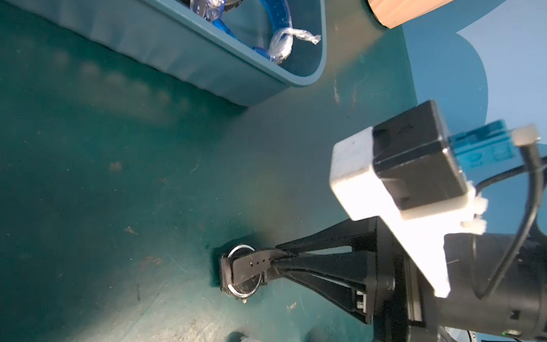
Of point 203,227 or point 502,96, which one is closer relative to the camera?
point 203,227

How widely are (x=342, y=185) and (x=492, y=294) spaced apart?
108mm

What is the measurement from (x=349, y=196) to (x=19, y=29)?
18.8 cm

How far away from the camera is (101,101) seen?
0.490 ft

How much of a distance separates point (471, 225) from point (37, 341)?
8.56 inches

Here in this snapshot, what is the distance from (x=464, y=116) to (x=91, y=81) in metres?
0.669

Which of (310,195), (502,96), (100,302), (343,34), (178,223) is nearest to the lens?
(100,302)

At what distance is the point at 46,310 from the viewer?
11.0cm

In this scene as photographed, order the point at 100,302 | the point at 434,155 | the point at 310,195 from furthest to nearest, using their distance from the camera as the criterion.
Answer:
the point at 310,195, the point at 100,302, the point at 434,155

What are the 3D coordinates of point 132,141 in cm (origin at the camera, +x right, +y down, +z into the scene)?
(-9.2, -1.8, 15.9)

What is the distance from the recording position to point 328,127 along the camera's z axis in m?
0.335

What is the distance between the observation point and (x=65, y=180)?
0.127 meters

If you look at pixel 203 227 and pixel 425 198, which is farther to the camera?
pixel 203 227

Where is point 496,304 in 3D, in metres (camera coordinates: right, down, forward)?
(0.118, 0.068, 0.153)

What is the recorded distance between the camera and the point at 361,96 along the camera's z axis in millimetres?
415

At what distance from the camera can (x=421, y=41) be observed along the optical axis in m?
0.631

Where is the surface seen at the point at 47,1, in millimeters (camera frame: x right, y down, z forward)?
(-112, -79, 120)

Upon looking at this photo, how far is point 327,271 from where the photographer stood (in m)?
0.180

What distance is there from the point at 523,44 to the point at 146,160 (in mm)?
680

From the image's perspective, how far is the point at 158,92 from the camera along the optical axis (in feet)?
0.588

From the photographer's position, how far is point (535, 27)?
546mm

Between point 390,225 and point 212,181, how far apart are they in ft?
0.415

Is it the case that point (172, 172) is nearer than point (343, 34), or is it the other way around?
point (172, 172)
